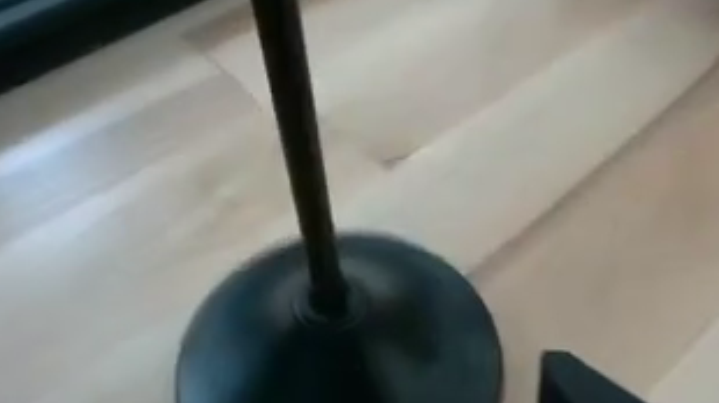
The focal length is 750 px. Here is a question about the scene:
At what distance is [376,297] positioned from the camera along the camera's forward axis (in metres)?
0.161

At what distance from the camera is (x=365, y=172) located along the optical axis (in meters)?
0.201

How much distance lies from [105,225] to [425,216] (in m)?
0.079

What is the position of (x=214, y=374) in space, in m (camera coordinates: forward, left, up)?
(0.157, 0.029, -0.036)

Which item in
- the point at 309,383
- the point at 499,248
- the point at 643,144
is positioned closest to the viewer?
the point at 309,383

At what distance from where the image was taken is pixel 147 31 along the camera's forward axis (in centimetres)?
24.5

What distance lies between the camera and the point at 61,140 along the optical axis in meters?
0.215

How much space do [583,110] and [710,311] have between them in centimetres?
7.2

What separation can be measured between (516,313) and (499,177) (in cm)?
4.3

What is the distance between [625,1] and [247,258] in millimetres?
154

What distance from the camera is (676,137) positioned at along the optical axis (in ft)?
0.668

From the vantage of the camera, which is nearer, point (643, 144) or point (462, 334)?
point (462, 334)

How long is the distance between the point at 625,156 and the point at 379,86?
7.3cm

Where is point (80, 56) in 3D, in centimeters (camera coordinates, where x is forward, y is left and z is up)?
(23.8, 8.3, 4.3)

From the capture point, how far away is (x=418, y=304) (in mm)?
161

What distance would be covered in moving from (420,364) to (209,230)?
0.067 metres

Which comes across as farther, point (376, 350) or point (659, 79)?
point (659, 79)

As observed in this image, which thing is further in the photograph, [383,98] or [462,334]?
[383,98]

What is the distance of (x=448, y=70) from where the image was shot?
227mm

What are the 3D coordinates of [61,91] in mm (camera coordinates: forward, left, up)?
(229, 85, 31)

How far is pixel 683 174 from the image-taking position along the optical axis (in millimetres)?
195

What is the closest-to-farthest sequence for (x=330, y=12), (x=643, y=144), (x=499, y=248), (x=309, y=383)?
(x=309, y=383) < (x=499, y=248) < (x=643, y=144) < (x=330, y=12)

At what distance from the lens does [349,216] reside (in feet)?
0.627
